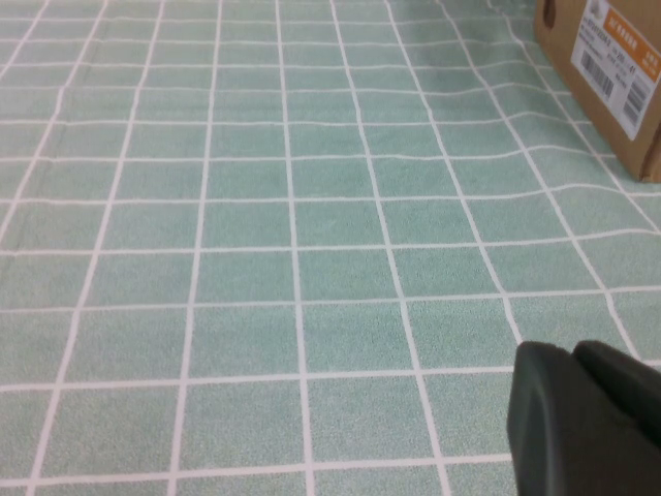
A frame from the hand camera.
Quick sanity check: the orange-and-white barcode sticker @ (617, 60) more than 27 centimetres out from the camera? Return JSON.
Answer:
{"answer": true}
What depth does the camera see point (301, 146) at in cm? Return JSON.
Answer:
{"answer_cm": 37.1}
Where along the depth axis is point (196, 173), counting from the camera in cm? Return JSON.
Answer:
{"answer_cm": 34.8}
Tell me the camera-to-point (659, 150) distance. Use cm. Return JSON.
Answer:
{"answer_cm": 33.8}
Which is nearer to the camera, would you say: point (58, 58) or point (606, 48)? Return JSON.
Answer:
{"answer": "point (606, 48)"}
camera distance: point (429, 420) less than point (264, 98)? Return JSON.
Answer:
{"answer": true}
